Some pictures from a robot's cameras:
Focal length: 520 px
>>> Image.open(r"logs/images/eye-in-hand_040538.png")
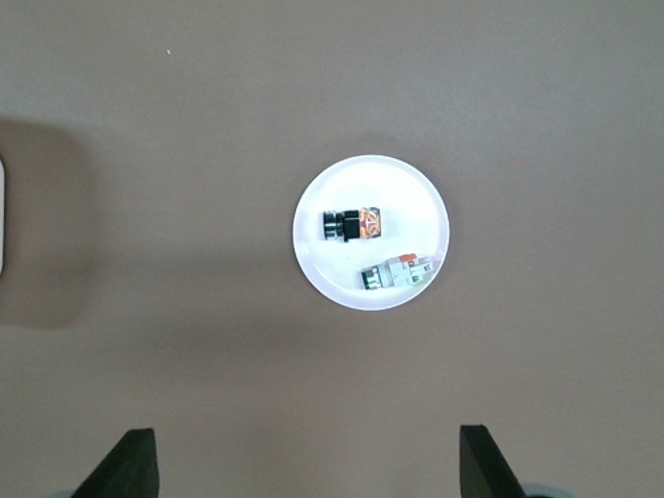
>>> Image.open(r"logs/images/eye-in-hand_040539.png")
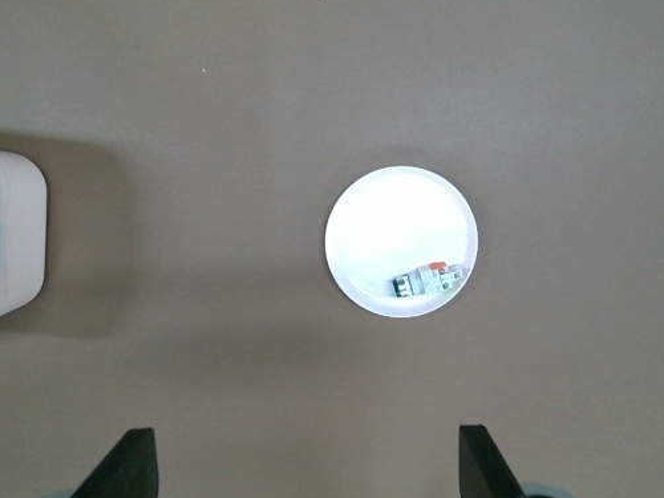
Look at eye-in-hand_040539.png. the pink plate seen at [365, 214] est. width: 18.8 cm
